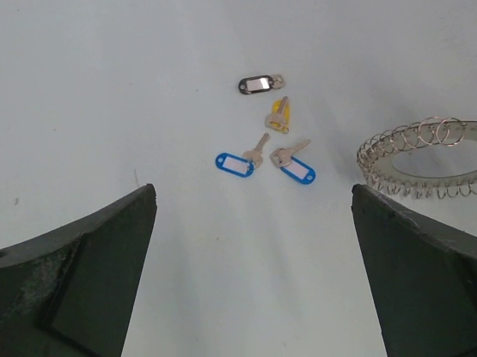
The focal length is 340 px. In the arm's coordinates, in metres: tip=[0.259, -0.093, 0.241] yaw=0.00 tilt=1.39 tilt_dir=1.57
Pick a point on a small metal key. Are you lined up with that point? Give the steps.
Small metal key: pixel (252, 155)
Going straight down, the gripper lands at: (255, 278)
Error right in the image ≈ -0.003 m
Error up in the image ≈ 0.143 m
Image right, in the arm's axes = (cos(yaw), sin(yaw)) = (cos(0.00), sin(0.00)) = (1.000, 0.000)
Image up, in the arm's axes = (-sin(yaw), cos(yaw)) = (0.000, 1.000)
Move = error right * image right + error up * image up = -0.003 * (1.000, 0.000) + 0.143 * (0.000, 1.000) = (-0.003, 0.143) m
Target = tip + move = (0.259, -0.093) + (-0.003, 0.143) = (0.256, 0.050) m
Distance to move = sqrt((-0.003)^2 + 0.143^2) = 0.143 m
Lined up (within 0.02 m)? 0.143 >= 0.02, so no
